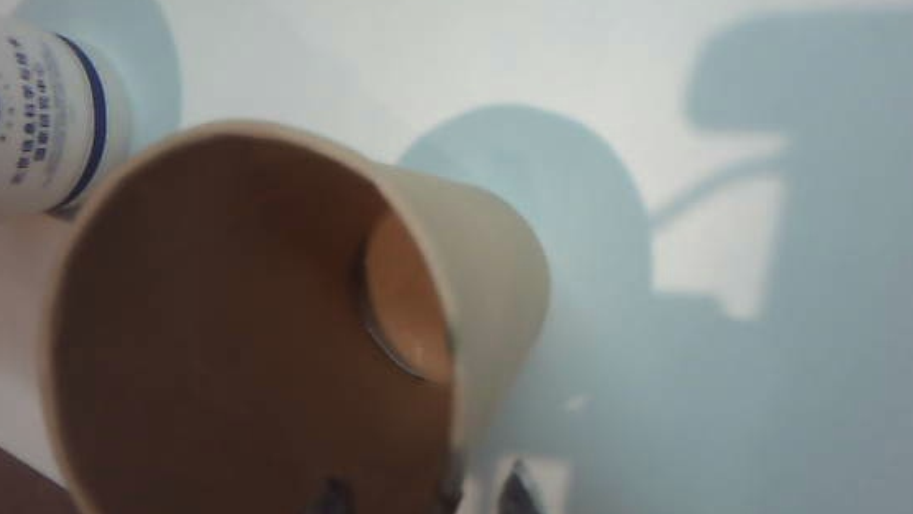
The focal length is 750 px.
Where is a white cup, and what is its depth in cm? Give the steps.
Location: (46, 102)
Endpoints: (46, 32), (46, 210)
Span in the image = 210 - 32 = 178 px
True span ≈ 4.9 cm
Distance from the camera = focal length * true span / span in the image = 750 * 4.9 / 178 = 20.6 cm
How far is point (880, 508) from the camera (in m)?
0.176
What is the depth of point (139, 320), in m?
0.137
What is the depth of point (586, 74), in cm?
19.5
